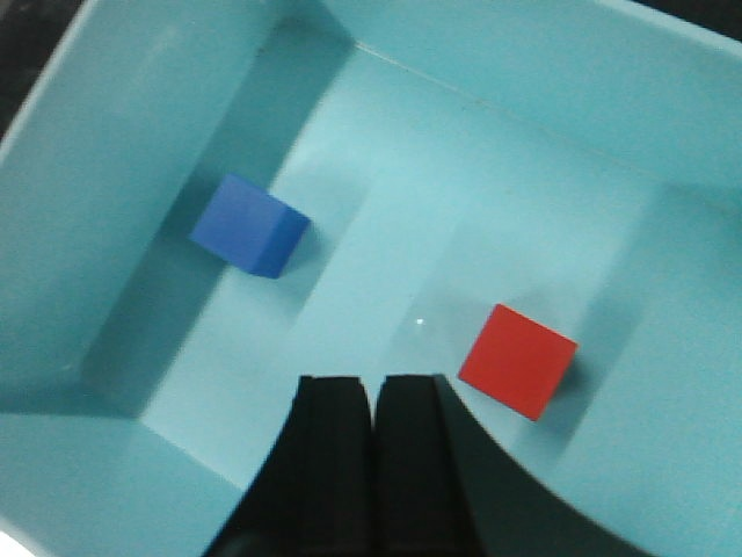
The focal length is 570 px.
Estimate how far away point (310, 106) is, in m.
0.313
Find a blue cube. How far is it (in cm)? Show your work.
Position in the image: (249, 225)
Endpoints: (208, 204), (291, 253)
Span in the image = sqrt((291 - 208)^2 + (253 - 204)^2) = 96 px
Real span: about 4.8 cm
Distance from the camera = focal length * real span / span in the image = 570 * 4.8 / 96 = 28.5 cm
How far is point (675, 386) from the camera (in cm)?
26.0
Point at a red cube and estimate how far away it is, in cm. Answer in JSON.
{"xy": [518, 359], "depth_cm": 22.7}
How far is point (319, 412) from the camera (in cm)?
9.7
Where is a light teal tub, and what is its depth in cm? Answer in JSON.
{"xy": [500, 186], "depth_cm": 28.7}
